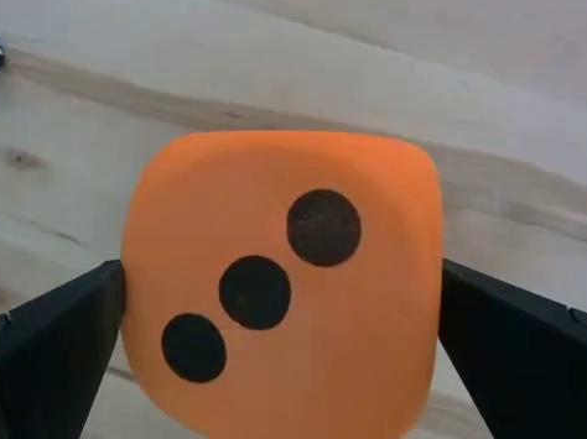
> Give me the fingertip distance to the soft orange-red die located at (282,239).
About 0.02 meters
